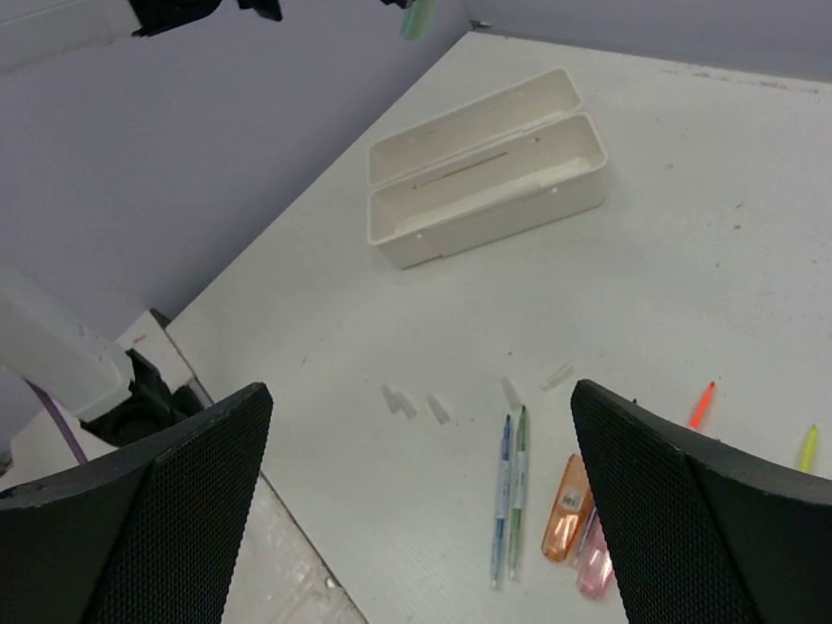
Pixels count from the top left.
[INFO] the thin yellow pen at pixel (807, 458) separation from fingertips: 358 millimeters
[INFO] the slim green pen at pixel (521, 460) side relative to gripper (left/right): right
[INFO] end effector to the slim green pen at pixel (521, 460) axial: 108 millimeters
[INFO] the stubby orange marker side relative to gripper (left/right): right
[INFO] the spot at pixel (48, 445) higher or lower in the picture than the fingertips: lower
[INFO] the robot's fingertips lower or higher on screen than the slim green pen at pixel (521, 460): higher
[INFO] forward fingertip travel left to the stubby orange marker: 124 millimeters
